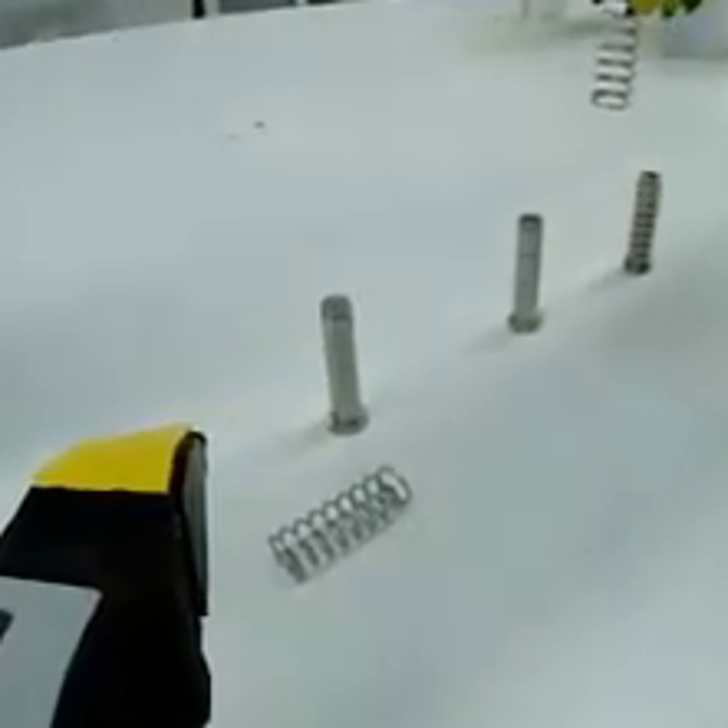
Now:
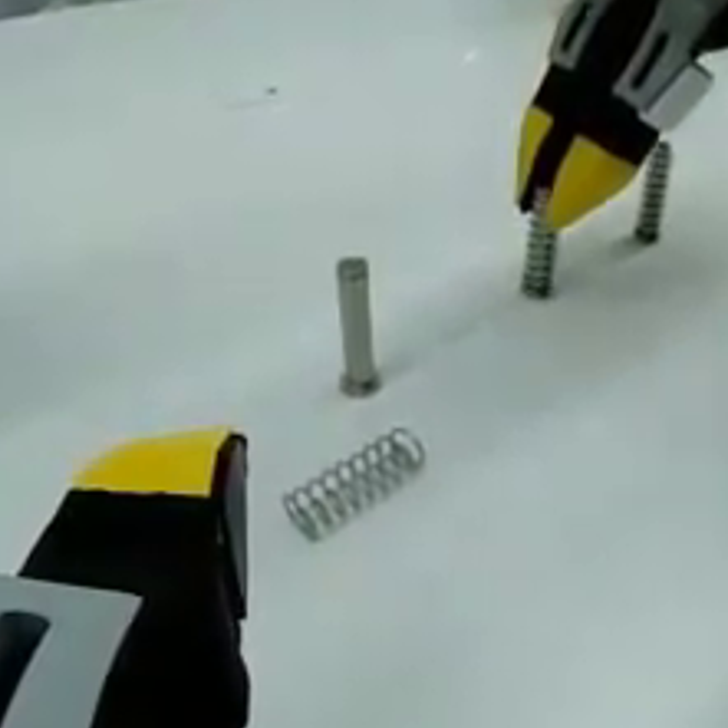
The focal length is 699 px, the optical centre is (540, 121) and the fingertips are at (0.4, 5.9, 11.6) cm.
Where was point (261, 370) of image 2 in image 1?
[247, 406]
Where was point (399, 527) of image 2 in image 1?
[389, 562]
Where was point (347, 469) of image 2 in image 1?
[334, 508]
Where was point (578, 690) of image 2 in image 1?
[572, 720]
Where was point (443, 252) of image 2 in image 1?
[433, 287]
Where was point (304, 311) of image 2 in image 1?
[289, 349]
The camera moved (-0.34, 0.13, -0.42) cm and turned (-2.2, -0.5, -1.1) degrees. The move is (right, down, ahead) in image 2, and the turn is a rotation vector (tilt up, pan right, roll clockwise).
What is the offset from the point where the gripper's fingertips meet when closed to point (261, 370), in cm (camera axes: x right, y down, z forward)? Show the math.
Match in image 1: (247, 406)
Lens distortion: too large to triangulate
Depth ≈ 26.1 cm
Right of the camera ≈ -11.5 cm
Down from the camera ≈ 10.4 cm
From the fingertips = (right, down, depth) - fingertips = (-11.5, 10.4, 26.1) - (0.4, 5.9, 11.6) = (-11.9, 4.5, 14.5) cm
Between the fingers? no
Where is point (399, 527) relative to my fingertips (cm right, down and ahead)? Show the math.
Match in image 1: (389, 562)
Lens distortion: too large to triangulate
Depth ≈ 19.6 cm
Right of the camera ≈ -4.5 cm
Down from the camera ≈ 13.2 cm
From the fingertips = (right, down, depth) - fingertips = (-4.5, 13.2, 19.6) - (0.4, 5.9, 11.6) = (-4.9, 7.3, 8.0) cm
Between the fingers? no
